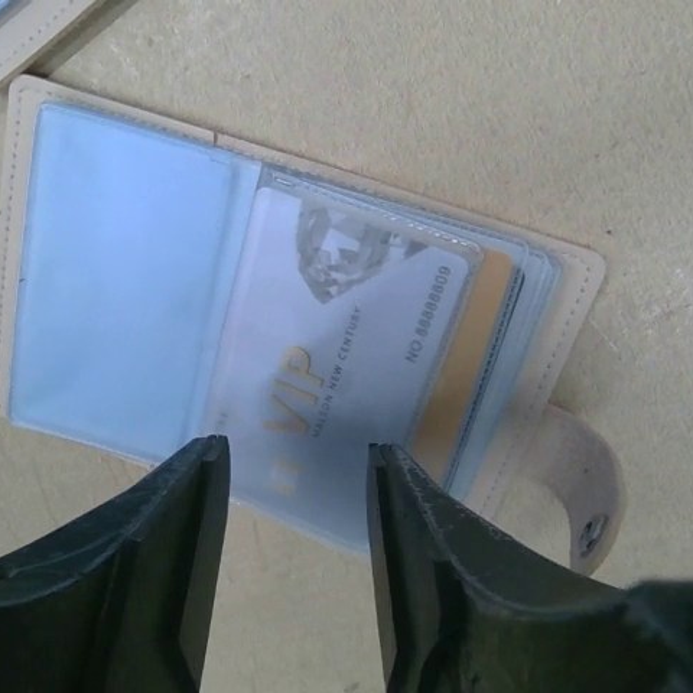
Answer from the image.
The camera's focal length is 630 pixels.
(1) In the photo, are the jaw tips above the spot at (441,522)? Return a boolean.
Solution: true
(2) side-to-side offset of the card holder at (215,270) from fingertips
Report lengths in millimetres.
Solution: left 22 millimeters
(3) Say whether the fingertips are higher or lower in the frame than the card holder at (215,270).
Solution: lower
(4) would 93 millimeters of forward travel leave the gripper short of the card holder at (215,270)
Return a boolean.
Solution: false
